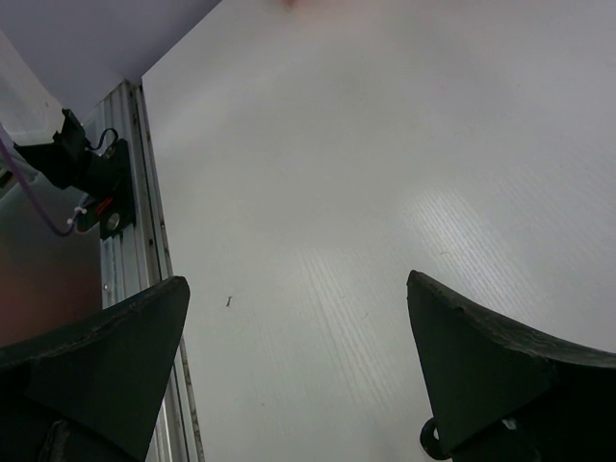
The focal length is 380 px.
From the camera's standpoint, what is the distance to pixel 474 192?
0.321 metres

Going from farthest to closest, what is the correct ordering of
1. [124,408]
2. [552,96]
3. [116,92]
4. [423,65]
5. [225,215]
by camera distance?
[116,92]
[225,215]
[423,65]
[552,96]
[124,408]

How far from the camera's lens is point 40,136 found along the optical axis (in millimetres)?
492

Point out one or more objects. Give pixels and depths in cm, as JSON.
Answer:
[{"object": "metal rail", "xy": [144, 241], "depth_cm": 53.5}]

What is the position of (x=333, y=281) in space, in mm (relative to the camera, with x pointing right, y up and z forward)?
(22, -45, 359)

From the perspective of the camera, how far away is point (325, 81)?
0.471 meters

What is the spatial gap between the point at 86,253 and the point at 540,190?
62.6cm

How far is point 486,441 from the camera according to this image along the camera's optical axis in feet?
0.273

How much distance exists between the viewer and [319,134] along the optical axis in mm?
441

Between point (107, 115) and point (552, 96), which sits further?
point (107, 115)

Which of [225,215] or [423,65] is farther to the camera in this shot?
[225,215]

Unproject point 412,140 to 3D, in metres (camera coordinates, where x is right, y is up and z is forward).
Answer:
(0.101, 0.092, 0.373)

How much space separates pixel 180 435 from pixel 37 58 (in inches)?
28.54

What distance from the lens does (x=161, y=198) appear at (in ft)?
1.835

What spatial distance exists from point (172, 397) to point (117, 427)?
13.85 inches

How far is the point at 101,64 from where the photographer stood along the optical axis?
2.437 ft

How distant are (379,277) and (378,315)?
0.033 m

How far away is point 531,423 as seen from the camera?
0.217 ft
